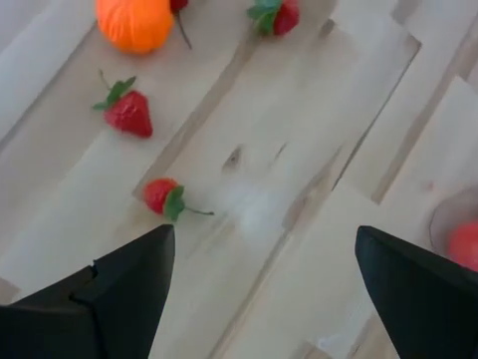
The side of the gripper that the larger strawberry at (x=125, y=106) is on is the left.
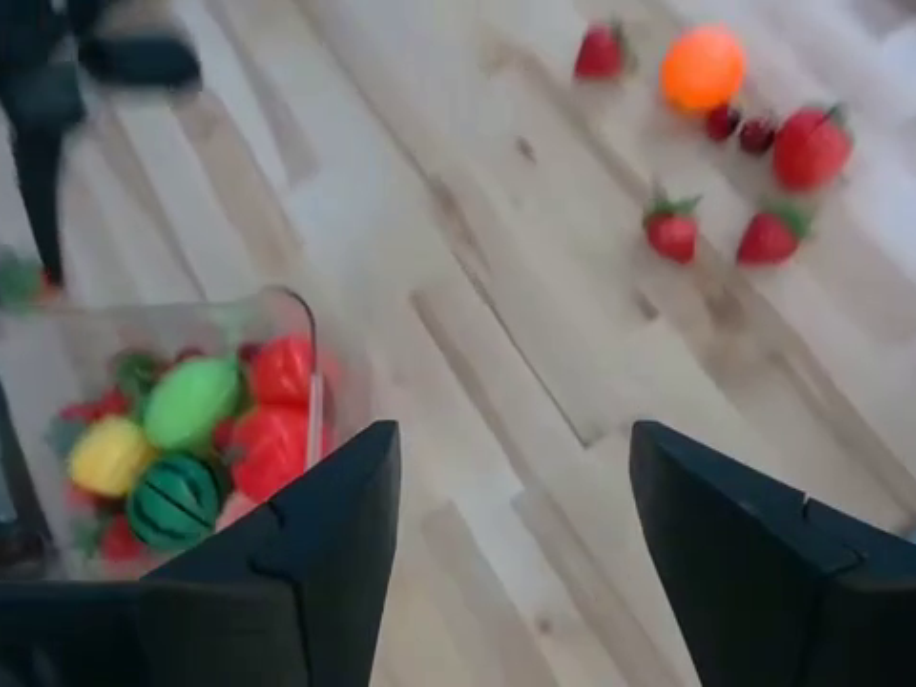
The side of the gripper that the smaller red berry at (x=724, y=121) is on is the right.
